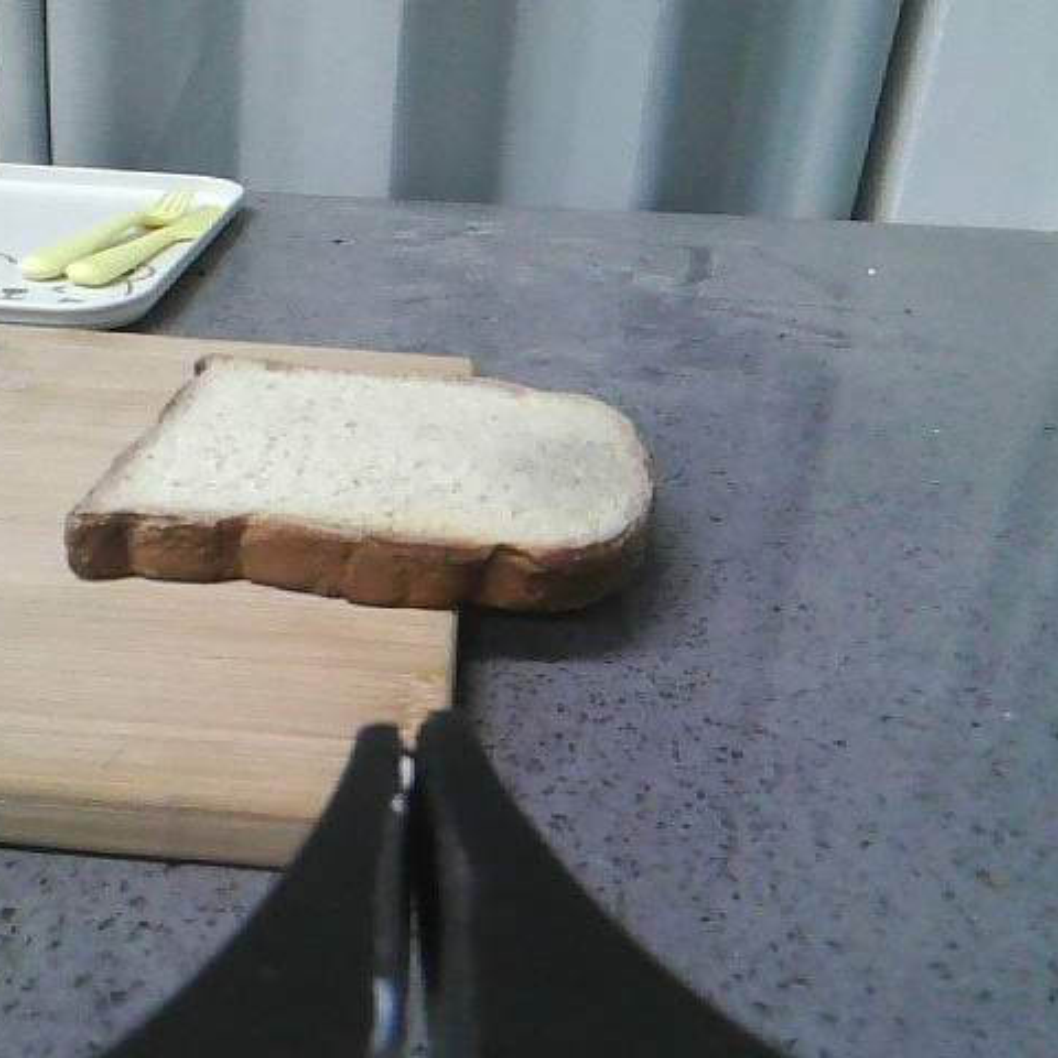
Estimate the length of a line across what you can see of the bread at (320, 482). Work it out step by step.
Real size ≈ 13.4 cm
Endpoints: (113, 465), (647, 510)
Apparent size = √((647 − 113)² + (510 − 465)²) = 536 px
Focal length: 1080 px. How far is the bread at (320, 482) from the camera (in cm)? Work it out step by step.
Distance = focal length × real size ÷ apparent size = 1080 × 13.4 ÷ 536 = 27.0 cm
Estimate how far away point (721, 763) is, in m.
0.233
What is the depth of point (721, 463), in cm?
36.6
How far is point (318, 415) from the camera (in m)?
0.306
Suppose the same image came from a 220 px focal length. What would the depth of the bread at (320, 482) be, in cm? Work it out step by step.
Distance = focal length × real size ÷ apparent size = 220 × 13.4 ÷ 536 = 5.5 cm
